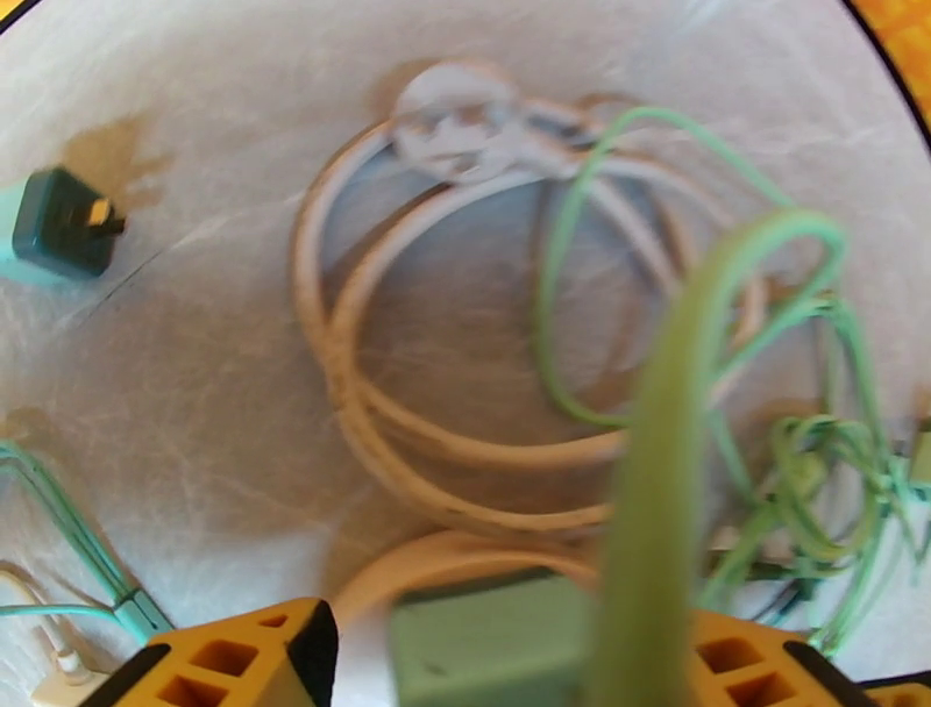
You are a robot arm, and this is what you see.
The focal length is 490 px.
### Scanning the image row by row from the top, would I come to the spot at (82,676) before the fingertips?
no

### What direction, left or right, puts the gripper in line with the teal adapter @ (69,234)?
left

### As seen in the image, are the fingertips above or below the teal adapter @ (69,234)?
below

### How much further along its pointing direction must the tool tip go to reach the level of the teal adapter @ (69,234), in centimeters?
4.7

